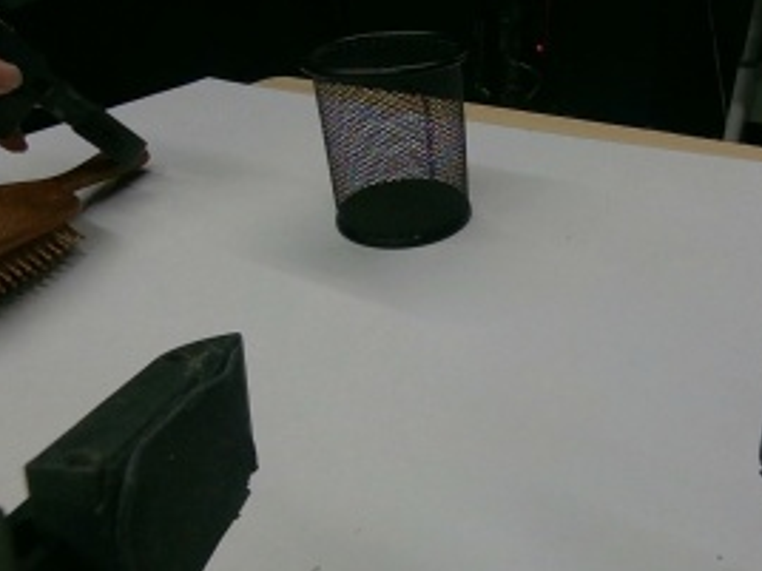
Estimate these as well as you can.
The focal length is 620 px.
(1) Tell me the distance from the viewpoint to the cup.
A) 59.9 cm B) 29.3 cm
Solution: B
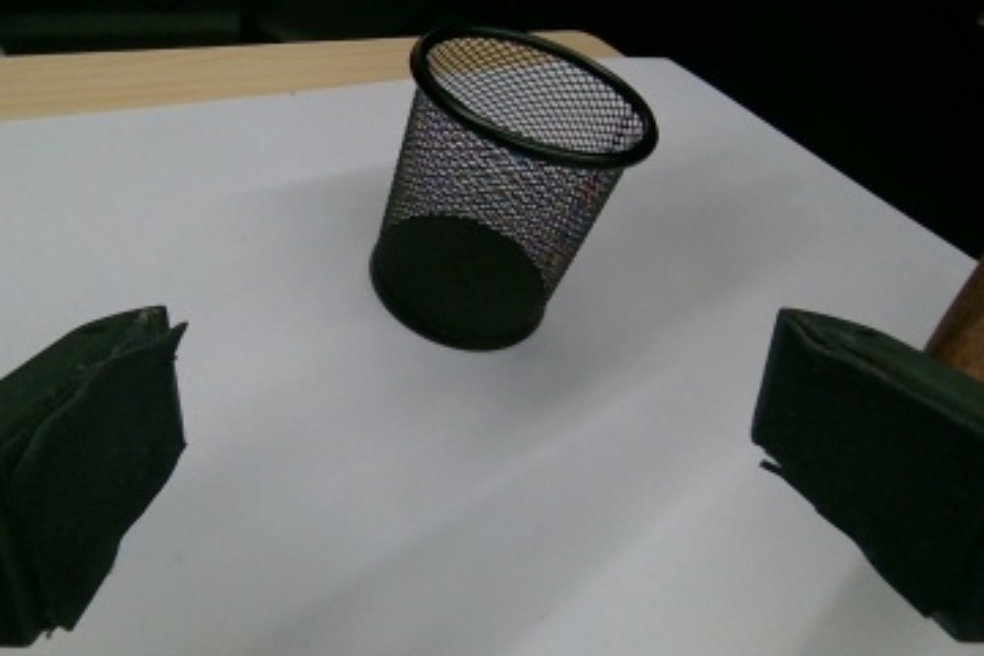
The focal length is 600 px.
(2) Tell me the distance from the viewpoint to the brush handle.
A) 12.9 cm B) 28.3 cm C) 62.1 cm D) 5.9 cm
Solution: A
